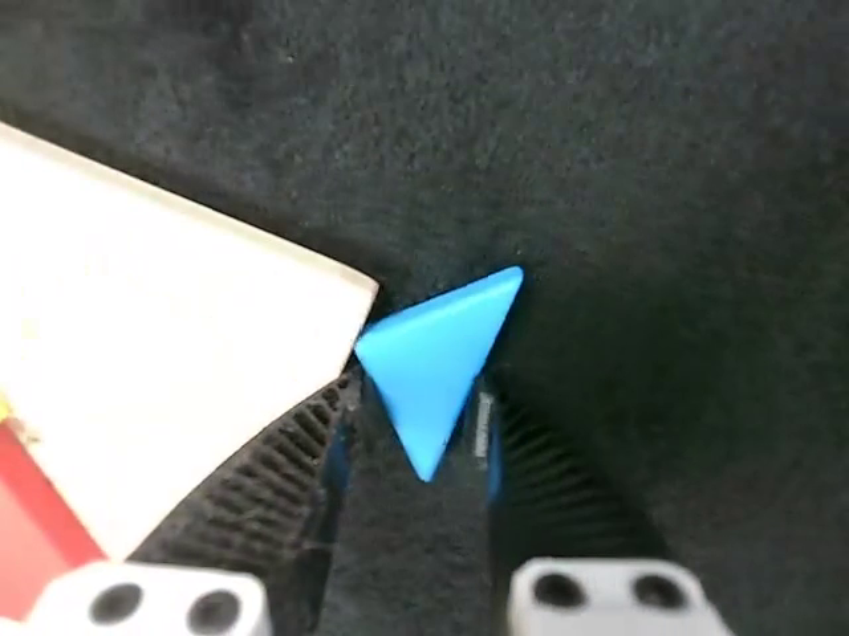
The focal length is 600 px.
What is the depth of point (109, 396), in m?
0.13
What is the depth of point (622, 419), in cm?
13.0
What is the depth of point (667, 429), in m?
0.13
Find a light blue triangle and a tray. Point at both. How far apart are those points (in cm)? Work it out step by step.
Light blue triangle: at (438, 346), depth ≈ 11.6 cm
Tray: at (159, 306), depth ≈ 11.9 cm
Offset in the image plane ≈ 5.6 cm
Depth offset = 11.9 - 11.6 = 0.3 cm
Distance = sqrt(offset in the image plane^2 + depth offset^2) = sqrt(5.6^2 + 0.3^2) = 5.6 cm
